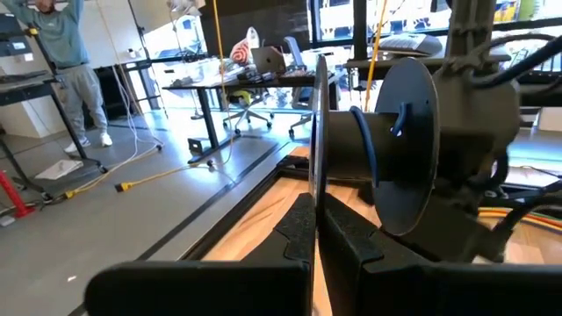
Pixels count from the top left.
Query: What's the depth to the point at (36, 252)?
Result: 1922 mm
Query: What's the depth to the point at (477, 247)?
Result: 182 mm
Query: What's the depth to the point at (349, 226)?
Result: 75 mm
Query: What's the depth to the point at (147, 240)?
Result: 1903 mm
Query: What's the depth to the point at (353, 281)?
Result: 62 mm
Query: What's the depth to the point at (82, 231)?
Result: 2093 mm
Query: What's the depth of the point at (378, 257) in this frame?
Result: 60 mm
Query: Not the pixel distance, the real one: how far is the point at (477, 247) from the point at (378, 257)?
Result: 165 mm
